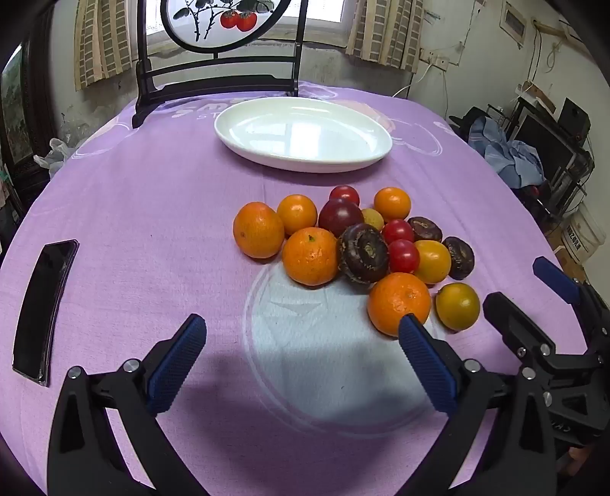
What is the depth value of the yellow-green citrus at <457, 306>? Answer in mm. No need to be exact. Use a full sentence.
From where the picture was taken, the yellow-green citrus at <457, 306> is about 148 mm away.
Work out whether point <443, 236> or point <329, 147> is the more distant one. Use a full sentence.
Comparing how far point <443, 236> and point <329, 147> are from the camera, the farther is point <329, 147>.
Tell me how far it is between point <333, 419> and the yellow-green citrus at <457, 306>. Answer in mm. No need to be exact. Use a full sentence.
The distance from point <333, 419> to the yellow-green citrus at <457, 306> is 122 mm.
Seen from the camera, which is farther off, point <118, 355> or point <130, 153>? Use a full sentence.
Between point <130, 153> and point <118, 355>, the one that lies farther from the camera is point <130, 153>.
